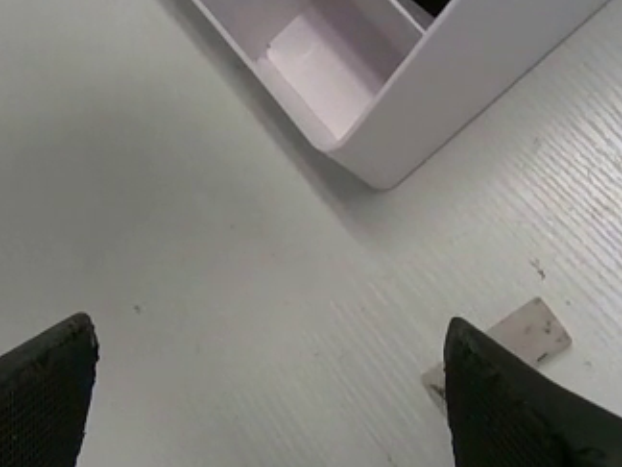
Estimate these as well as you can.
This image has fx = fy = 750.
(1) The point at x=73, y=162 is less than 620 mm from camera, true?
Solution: yes
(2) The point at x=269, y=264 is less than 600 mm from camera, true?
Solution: yes
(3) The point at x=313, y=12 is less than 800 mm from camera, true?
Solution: yes
